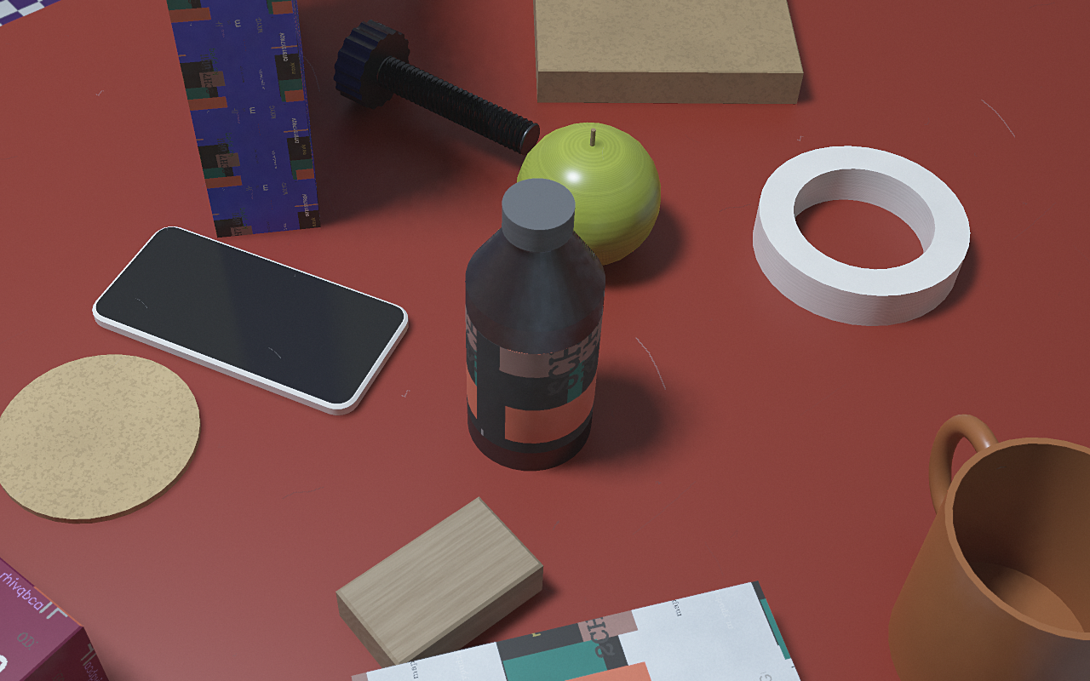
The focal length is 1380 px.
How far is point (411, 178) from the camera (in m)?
0.784
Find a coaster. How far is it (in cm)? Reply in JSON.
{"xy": [97, 438], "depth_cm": 65.7}
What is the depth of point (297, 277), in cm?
72.1
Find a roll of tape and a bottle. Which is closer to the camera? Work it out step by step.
Roll of tape: pixel (845, 282), depth ≈ 71.1 cm
Bottle: pixel (533, 331), depth ≈ 57.9 cm
Compare the depths: 57.9 < 71.1
Closer: bottle
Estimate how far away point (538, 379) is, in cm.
60.3
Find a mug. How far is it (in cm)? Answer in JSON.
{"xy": [1011, 552], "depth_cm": 62.0}
